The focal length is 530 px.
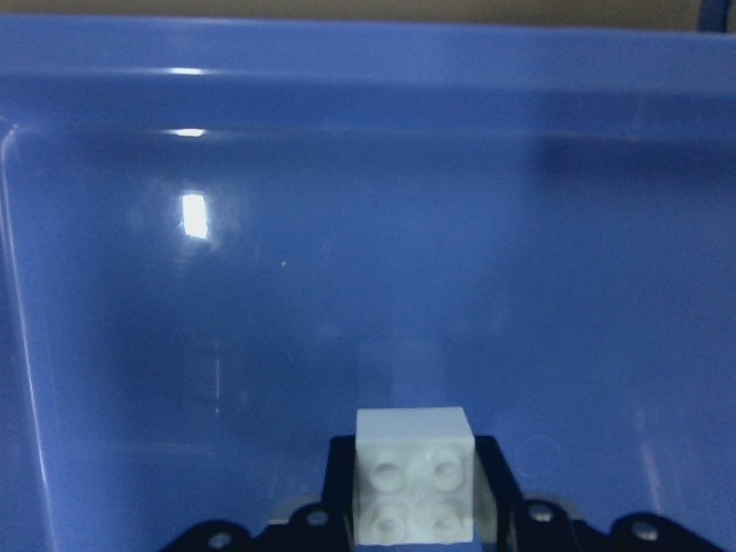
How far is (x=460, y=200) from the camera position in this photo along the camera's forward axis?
0.548ft

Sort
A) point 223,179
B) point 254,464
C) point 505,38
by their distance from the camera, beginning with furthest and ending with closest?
point 254,464, point 223,179, point 505,38

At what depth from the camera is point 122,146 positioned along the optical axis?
16.2 cm

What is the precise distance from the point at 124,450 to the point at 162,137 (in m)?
0.108

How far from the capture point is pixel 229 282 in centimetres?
17.3

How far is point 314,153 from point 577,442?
0.134m

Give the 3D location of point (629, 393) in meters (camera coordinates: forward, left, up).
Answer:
(0.183, -0.089, -0.040)

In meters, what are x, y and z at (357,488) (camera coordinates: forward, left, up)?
(0.137, 0.004, -0.054)

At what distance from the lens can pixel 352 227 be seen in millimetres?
169

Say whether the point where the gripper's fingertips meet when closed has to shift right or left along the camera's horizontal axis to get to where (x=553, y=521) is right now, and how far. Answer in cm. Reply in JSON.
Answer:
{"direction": "right", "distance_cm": 2.5}

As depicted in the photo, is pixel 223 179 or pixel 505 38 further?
pixel 223 179

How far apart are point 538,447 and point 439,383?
0.142 ft

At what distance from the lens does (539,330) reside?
0.178m

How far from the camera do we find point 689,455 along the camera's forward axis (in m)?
0.190

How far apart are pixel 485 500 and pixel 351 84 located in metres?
0.109

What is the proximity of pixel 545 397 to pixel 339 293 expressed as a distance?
0.079m

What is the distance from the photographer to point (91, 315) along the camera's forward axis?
175 millimetres

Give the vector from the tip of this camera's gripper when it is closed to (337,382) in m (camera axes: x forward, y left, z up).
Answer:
(0.021, 0.024, 0.022)

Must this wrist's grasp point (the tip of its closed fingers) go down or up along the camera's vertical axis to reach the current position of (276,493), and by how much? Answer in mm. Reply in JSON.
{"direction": "down", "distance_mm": 20}

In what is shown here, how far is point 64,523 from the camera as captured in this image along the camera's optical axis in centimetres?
19.3

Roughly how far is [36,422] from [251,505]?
8.0 cm

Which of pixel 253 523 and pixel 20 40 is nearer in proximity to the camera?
pixel 20 40

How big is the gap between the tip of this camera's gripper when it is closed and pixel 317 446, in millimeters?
41

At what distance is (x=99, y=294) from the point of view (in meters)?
0.173

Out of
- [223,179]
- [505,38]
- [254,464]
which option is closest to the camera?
[505,38]

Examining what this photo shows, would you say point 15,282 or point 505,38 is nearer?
point 505,38

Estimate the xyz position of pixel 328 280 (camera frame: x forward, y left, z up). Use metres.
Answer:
(0.173, 0.014, -0.001)
